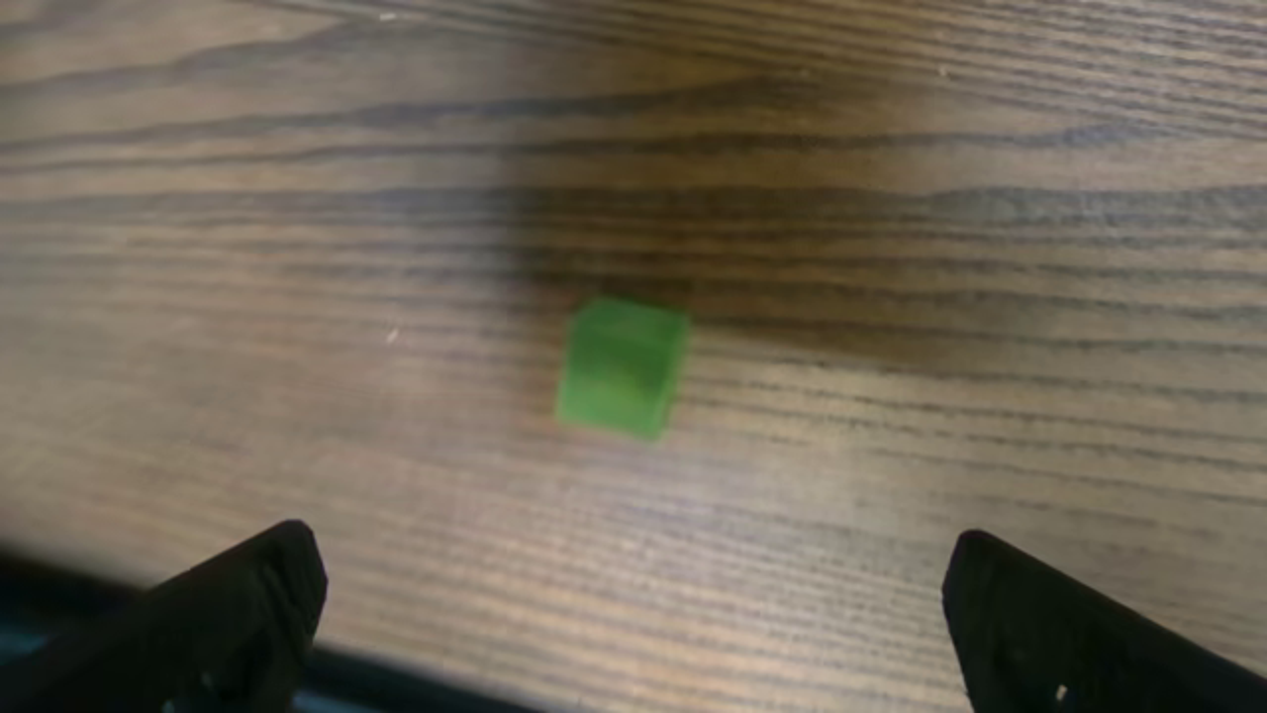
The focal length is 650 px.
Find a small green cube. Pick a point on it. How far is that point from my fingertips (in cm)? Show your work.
Where the fingertips would meet: at (632, 563), depth ≈ 9.9 cm
Small green cube: at (624, 367), depth ≈ 15.0 cm
Forward = object depth − fingertip depth = 15.0 − 9.9 = 5.1 cm
Right of the fingertips ≈ -0.2 cm
Down from the fingertips ≈ -3.0 cm
Total distance = √(forward² + right² + down²) = √(5.1² + (-0.2)² + (-3.0)²) = 5.9 cm
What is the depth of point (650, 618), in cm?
20.2
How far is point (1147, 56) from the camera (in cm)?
13.5
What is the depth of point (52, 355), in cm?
21.6
